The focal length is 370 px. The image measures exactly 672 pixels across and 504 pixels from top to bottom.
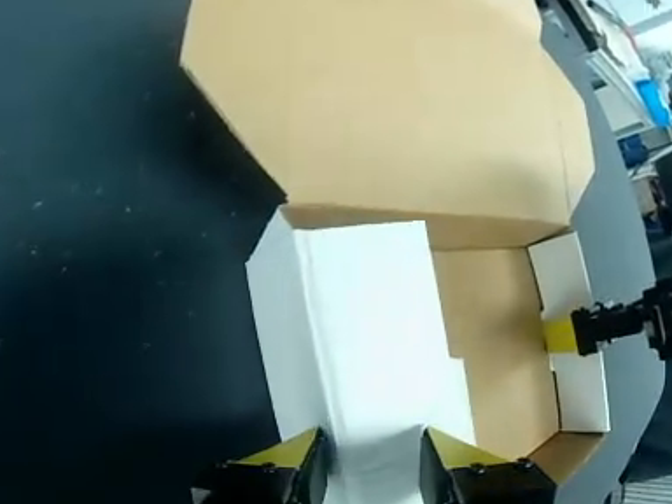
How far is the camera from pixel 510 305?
8.16 inches

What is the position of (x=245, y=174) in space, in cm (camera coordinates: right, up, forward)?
(-3.8, 3.3, 14.8)

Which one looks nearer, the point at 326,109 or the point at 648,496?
the point at 326,109

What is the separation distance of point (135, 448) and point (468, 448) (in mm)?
108

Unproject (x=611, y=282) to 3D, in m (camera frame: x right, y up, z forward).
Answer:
(0.290, -0.023, 0.310)

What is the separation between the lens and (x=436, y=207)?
0.140 metres

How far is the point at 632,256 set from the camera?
376 mm

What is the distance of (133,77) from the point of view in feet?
0.438

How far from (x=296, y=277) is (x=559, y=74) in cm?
23.5

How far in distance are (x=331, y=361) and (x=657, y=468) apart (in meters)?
1.252

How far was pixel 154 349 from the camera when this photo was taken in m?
0.114

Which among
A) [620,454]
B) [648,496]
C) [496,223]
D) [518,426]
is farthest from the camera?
[648,496]

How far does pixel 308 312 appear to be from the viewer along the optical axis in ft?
0.326

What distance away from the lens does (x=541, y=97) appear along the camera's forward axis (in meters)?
0.186

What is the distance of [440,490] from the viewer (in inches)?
2.92

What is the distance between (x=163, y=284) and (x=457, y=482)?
11.2cm

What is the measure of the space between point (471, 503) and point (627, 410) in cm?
38.9

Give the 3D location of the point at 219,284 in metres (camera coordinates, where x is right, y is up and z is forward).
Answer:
(-0.043, -0.011, 0.132)

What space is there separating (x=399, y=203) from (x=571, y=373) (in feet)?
0.589

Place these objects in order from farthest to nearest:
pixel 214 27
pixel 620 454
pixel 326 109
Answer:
pixel 620 454, pixel 326 109, pixel 214 27

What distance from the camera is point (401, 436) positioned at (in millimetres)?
98

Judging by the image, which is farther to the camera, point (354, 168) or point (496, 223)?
point (496, 223)

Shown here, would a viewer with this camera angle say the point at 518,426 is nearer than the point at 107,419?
No
